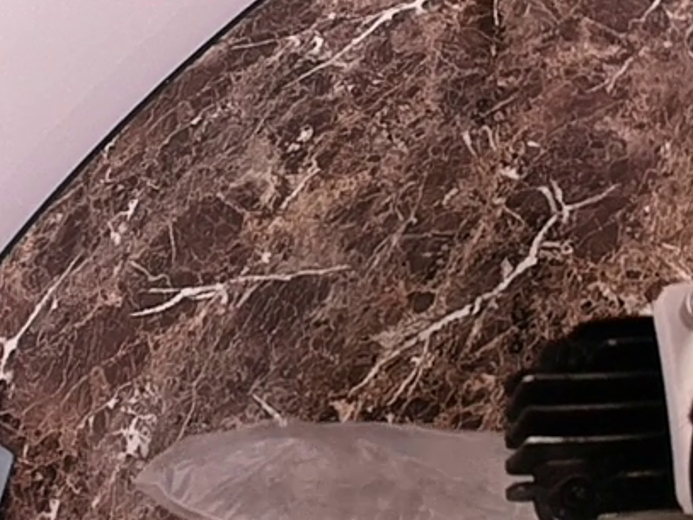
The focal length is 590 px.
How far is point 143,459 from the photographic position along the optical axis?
0.370m

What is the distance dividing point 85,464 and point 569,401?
0.391 m

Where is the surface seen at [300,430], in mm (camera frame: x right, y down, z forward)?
(-29, 104, 350)

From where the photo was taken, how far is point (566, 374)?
8.4cm

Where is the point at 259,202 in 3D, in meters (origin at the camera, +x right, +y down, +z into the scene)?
(-0.066, -0.044, 0.440)

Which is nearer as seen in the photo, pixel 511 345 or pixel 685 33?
pixel 511 345

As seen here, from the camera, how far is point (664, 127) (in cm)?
38.6

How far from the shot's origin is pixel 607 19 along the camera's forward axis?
1.462ft

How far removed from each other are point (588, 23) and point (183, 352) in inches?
16.67

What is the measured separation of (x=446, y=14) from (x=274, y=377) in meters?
0.344

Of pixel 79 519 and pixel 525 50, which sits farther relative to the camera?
pixel 525 50

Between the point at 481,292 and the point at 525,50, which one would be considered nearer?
the point at 481,292

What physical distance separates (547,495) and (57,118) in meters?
0.543

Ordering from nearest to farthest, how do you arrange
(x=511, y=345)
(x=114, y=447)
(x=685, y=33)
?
(x=511, y=345)
(x=114, y=447)
(x=685, y=33)

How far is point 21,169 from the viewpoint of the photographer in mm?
492

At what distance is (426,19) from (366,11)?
0.196 ft

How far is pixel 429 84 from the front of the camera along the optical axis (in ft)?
1.486

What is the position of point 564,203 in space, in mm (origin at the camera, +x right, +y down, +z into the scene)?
(148, -39, 379)

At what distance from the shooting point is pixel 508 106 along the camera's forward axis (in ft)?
1.398

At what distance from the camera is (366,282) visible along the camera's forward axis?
388mm

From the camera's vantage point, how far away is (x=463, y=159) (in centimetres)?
41.4

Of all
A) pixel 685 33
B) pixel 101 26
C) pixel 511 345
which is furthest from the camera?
pixel 101 26
